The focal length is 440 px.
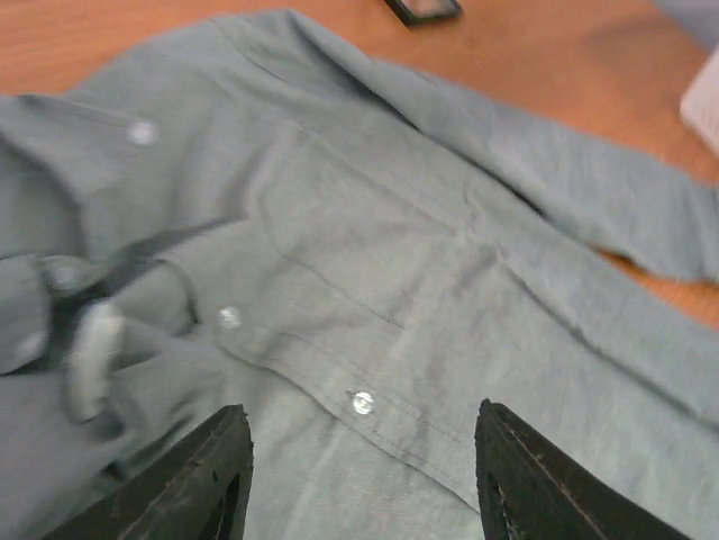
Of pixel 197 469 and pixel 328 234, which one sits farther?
pixel 328 234

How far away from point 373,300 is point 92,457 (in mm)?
165

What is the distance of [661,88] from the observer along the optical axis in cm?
49.7

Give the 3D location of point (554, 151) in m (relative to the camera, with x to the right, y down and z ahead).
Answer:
(0.176, -0.107, 0.388)

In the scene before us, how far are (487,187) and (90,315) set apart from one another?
0.909ft

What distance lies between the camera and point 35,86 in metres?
0.274

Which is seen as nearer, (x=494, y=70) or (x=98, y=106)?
(x=98, y=106)

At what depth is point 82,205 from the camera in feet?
0.691

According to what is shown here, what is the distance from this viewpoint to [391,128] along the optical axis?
1.062 ft

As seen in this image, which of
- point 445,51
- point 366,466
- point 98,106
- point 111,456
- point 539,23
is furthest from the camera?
point 539,23

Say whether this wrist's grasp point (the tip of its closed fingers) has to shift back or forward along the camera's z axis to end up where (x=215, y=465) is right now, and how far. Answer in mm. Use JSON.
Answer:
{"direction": "back", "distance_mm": 18}

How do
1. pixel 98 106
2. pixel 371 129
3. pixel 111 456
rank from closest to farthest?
pixel 111 456
pixel 98 106
pixel 371 129

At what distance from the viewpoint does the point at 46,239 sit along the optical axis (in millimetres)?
231

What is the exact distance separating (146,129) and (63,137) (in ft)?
0.159

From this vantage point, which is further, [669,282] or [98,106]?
[669,282]

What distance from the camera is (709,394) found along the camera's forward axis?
11.85 inches

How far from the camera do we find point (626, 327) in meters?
0.312

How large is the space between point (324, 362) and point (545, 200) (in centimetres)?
22.0

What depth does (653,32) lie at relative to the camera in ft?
1.814

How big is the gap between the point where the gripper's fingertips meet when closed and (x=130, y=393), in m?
0.099

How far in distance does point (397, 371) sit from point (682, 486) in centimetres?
19.7

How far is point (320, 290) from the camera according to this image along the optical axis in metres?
0.262

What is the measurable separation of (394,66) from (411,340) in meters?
0.199

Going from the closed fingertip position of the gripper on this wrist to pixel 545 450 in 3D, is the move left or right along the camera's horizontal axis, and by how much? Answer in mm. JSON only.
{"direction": "right", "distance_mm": 29}

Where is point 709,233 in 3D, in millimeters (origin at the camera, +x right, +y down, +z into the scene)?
(318, -34, 391)

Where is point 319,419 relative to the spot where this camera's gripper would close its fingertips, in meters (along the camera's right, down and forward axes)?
(-0.020, 0.042, 0.134)

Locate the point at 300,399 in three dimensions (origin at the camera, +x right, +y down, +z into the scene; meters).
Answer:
(-0.029, 0.067, 0.231)
